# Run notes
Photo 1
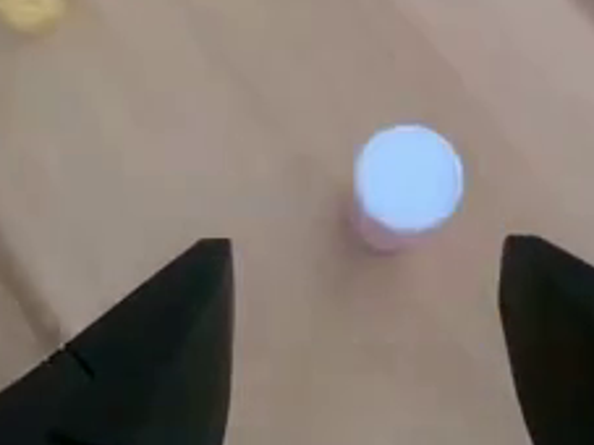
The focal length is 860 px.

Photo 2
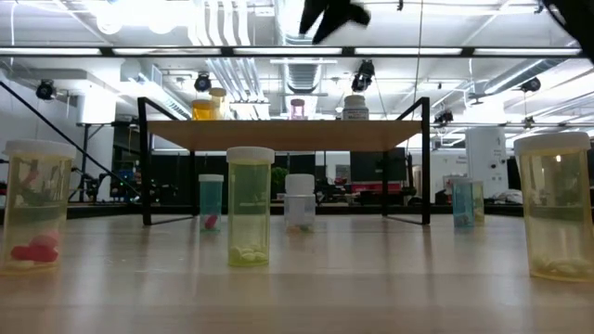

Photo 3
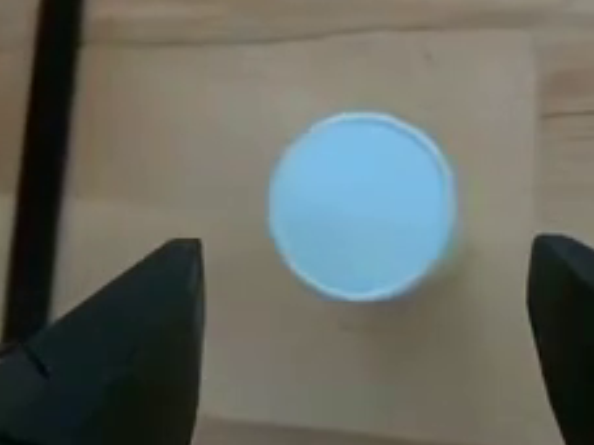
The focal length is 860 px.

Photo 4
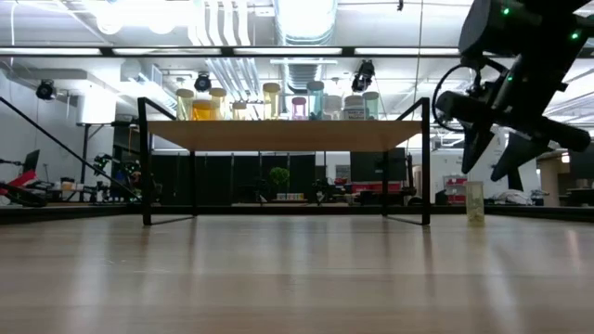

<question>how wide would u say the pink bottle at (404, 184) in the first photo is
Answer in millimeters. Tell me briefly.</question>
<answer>About 27mm across.</answer>
